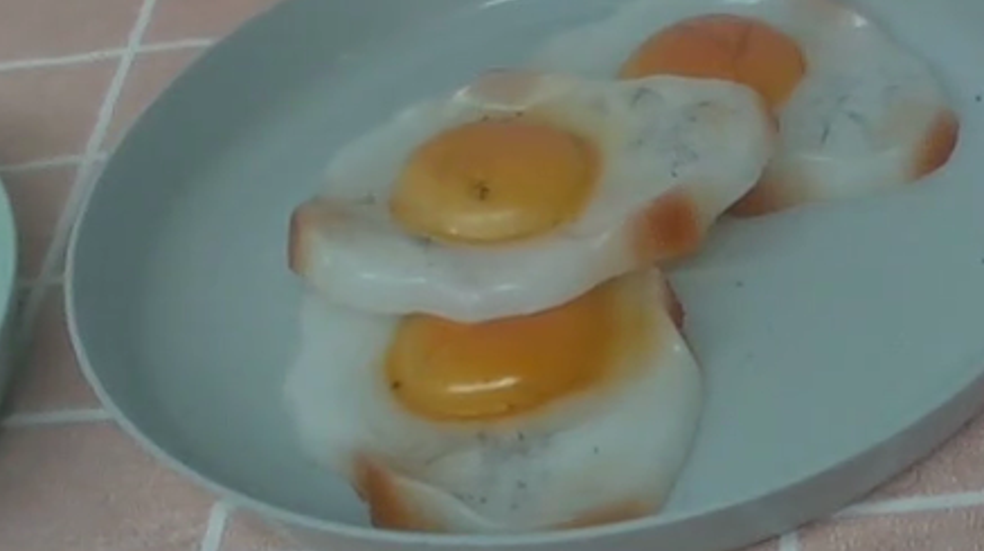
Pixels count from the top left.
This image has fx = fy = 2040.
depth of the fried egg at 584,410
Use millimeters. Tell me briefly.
I'd estimate 333 millimeters.
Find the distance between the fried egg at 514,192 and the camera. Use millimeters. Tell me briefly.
About 355 millimeters.
